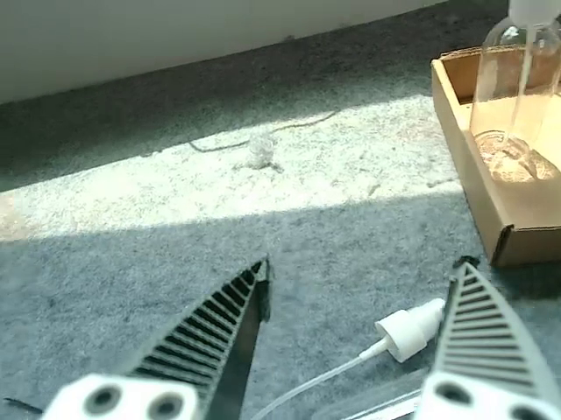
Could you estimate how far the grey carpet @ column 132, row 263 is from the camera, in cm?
~29.8 centimeters.
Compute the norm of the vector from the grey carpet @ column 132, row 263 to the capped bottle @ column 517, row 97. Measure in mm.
~274 millimeters.
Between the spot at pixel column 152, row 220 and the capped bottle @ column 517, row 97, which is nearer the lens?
The capped bottle @ column 517, row 97.
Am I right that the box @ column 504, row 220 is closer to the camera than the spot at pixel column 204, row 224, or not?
Yep.
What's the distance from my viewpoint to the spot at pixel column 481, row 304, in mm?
~100 millimeters.
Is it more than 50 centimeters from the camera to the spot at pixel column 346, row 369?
Nope.
